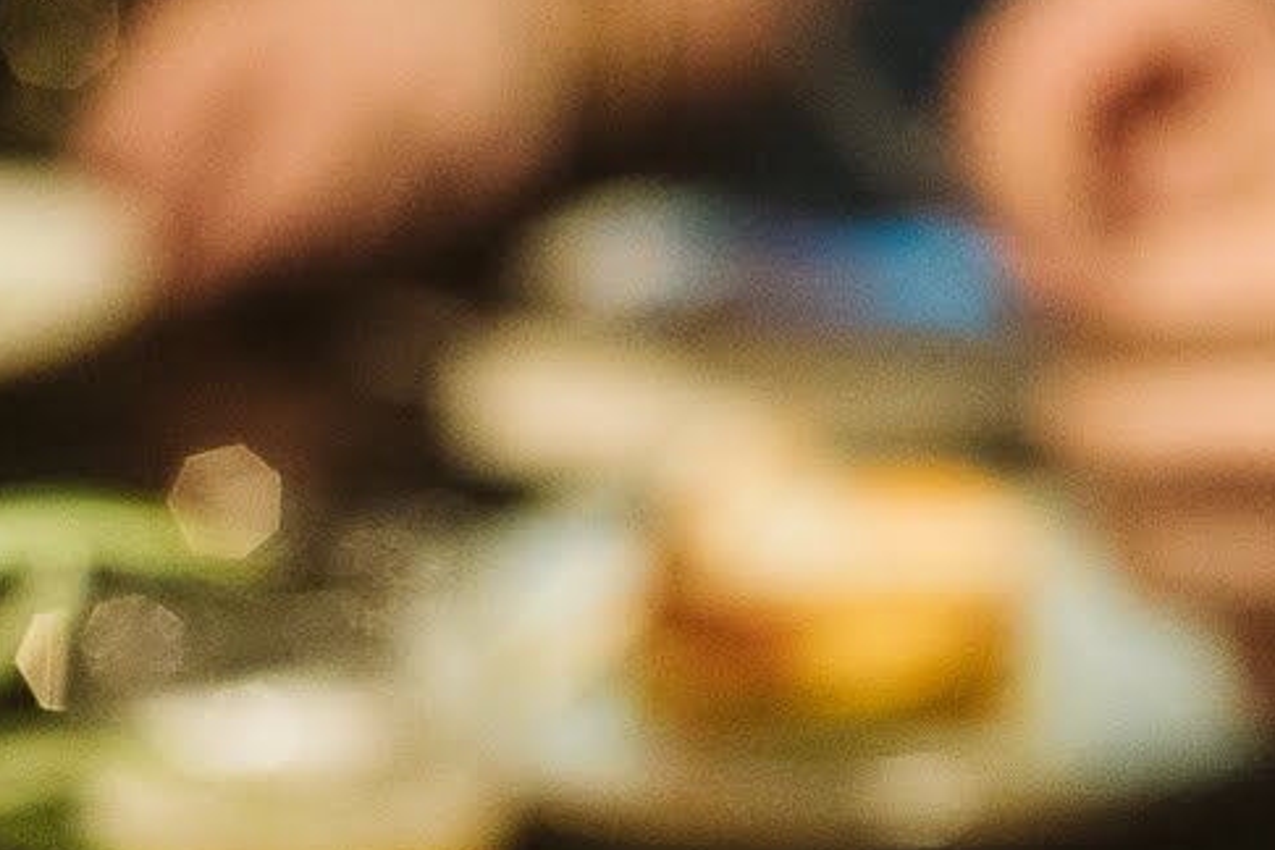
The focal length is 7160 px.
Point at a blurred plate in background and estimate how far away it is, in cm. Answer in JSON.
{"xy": [827, 785], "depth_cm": 131.9}
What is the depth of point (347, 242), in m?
1.755
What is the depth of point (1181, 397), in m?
1.210
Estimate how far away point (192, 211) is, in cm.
171.7
